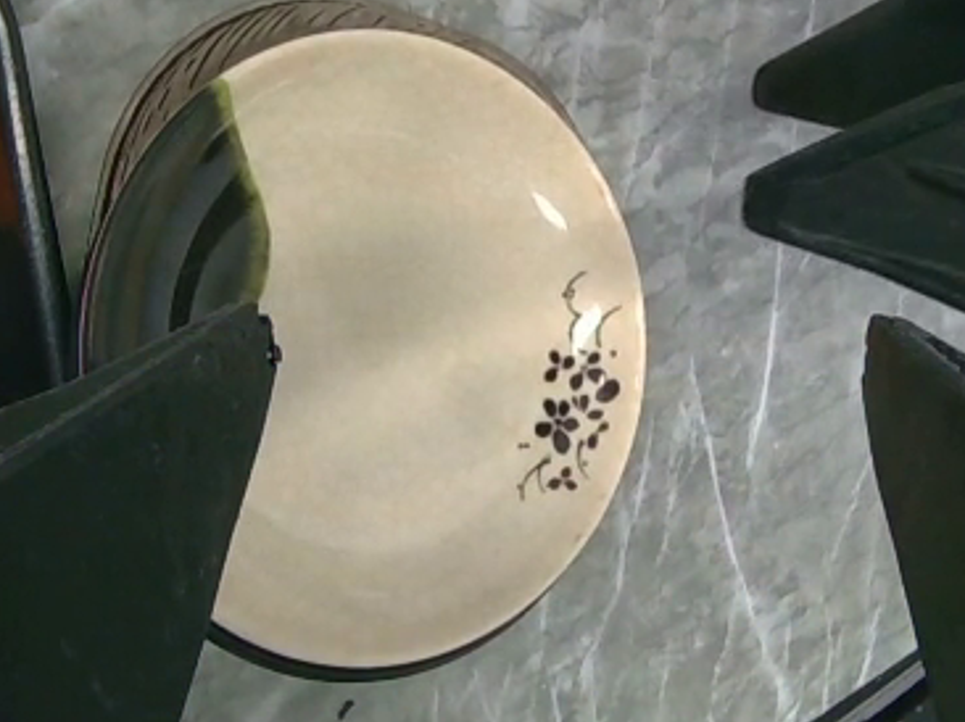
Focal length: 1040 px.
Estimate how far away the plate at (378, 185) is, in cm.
25.3
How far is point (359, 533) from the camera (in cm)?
24.7
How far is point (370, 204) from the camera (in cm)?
26.3
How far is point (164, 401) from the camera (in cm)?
11.3
